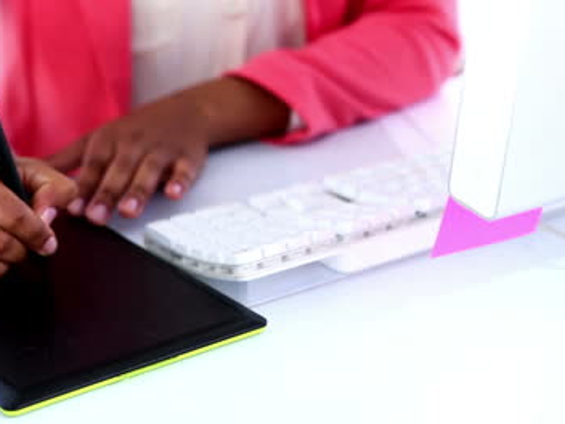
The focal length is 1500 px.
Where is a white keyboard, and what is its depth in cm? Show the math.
Pixel: (312, 222)
Opposite edges: (151, 251), (447, 196)
Apparent size = sqrt((447 - 151)^2 + (251 - 196)^2) = 301 px
True size: about 27.0 cm
Distance from the camera = focal length * true size / apparent size = 1500 * 27.0 / 301 = 134.6 cm
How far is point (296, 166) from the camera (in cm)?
160.0
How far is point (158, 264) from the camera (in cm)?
132.1
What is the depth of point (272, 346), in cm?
120.8
